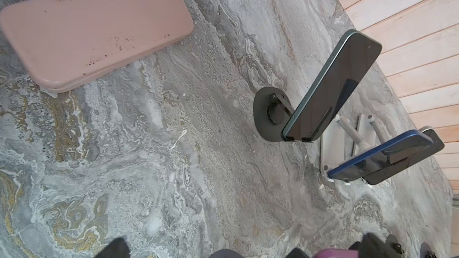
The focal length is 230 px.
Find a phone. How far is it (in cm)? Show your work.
Pixel: (353, 57)
Endpoints: (299, 139), (366, 36)
Apparent size = sqrt((366 - 299)**2 + (139 - 36)**2) = 123 px
Real size ~ 14.4 cm
Depth = focal length * real size / apparent size = 230 * 14.4 / 123 = 26.9 cm
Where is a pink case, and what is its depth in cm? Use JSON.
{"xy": [75, 35], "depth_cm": 20.9}
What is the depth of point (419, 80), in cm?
59.3
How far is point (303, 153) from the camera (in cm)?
40.1
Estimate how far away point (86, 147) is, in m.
0.227
